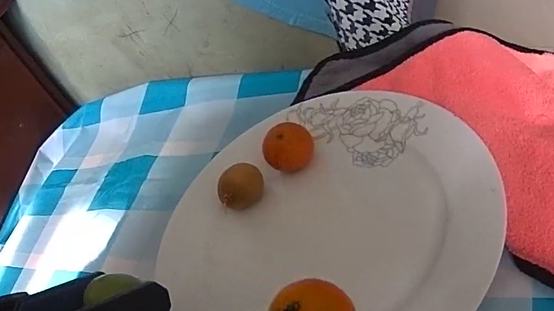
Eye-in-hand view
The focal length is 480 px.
Is the width of the brownish fruit seen at [241, 183] larger than 7.1cm? True or false? -> False.
Toward which side of the image, left or right, must the white plate seen at [380, 230] move to be horizontally centred? -> Left.
In the picture, is the white plate seen at [380, 230] further left or further right than the brownish fruit seen at [241, 183]? -> Right.
Assuming the white plate seen at [380, 230] stays put, should the brownish fruit seen at [241, 183] be carried down or up in the picture to reach it? -> Down.
